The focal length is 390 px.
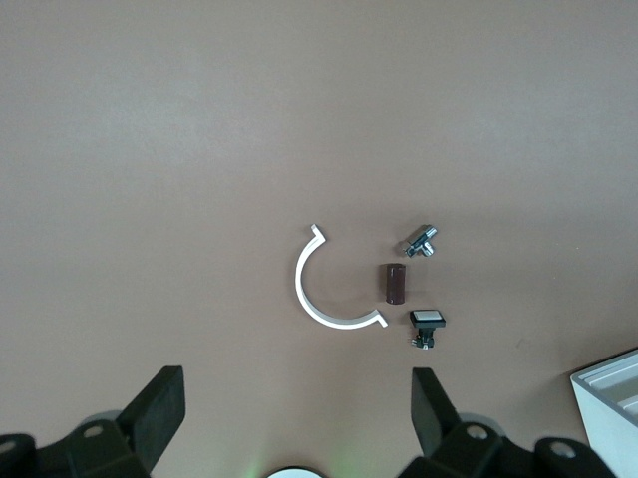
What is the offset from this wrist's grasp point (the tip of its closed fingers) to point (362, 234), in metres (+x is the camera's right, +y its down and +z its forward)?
(0.074, -0.076, 0.447)

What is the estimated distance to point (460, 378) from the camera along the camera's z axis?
0.671 meters

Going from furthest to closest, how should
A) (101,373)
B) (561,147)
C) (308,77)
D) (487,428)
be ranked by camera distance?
(101,373) → (561,147) → (308,77) → (487,428)

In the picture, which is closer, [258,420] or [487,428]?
[487,428]

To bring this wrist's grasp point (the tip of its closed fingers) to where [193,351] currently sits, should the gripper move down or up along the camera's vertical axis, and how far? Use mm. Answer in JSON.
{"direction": "down", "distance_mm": 117}

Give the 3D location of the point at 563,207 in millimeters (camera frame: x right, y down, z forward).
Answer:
(390, -58, 619)

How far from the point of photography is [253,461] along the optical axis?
0.686m

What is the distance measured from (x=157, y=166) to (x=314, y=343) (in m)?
0.373

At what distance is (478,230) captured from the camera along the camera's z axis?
0.619m

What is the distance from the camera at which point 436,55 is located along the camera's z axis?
563 mm

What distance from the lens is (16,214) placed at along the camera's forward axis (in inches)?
22.86

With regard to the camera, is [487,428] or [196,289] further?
[196,289]

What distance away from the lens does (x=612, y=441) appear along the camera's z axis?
605 mm

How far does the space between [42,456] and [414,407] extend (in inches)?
4.84

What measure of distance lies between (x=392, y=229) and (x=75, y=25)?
540 millimetres

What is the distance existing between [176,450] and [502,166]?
0.729m

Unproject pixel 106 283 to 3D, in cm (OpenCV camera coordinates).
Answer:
(-34.3, 6.4, 60.9)

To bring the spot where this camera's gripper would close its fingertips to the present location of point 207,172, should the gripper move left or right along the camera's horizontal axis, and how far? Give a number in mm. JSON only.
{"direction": "left", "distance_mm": 162}

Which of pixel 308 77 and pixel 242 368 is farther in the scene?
pixel 242 368

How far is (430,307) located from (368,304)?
0.341 ft

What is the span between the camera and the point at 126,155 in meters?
0.571

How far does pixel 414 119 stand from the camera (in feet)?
1.903

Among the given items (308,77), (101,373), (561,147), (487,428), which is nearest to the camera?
(487,428)

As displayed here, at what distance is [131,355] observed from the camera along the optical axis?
63.5 cm

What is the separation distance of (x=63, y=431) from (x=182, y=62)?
2.107 ft

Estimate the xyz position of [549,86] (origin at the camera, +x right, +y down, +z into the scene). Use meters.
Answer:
(0.344, -0.238, 0.579)

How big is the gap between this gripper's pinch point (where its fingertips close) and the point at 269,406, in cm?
55.4
